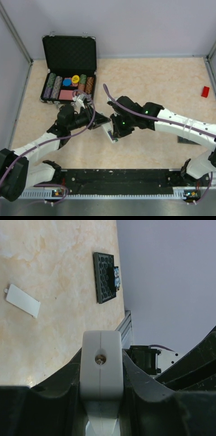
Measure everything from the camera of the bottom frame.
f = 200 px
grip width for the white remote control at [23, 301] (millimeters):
24
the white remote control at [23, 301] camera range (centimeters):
27.0
